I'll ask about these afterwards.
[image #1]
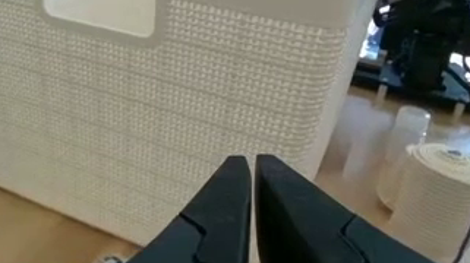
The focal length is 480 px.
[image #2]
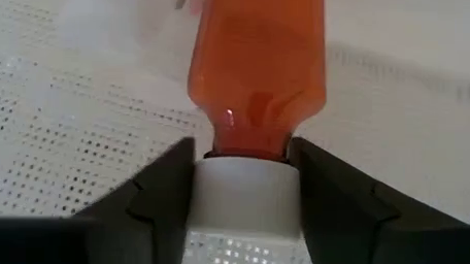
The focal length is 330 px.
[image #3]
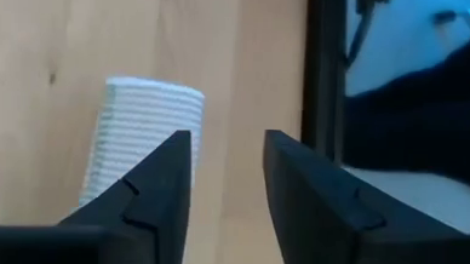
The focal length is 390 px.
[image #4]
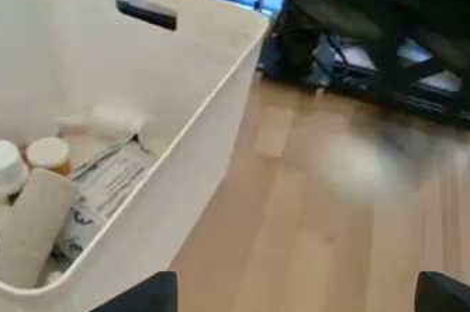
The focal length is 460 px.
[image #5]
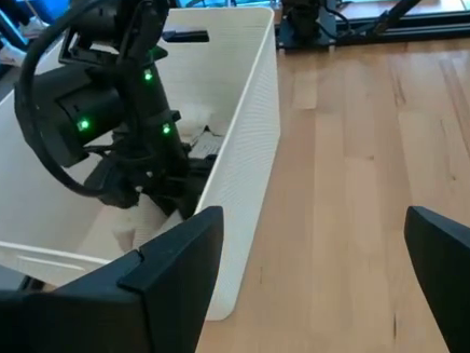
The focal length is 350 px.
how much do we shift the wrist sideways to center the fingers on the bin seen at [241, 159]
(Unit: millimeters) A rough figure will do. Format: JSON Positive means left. {"left_mm": 47}
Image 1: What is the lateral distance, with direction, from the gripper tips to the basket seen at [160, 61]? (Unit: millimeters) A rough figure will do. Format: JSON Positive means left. {"left_mm": 29}
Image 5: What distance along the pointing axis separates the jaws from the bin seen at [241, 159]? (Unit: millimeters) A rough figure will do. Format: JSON {"result_mm": 264}
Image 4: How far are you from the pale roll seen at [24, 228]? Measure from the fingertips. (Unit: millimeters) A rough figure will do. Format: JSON {"result_mm": 392}
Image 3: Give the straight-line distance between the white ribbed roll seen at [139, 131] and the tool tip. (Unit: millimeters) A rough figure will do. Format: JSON {"result_mm": 60}
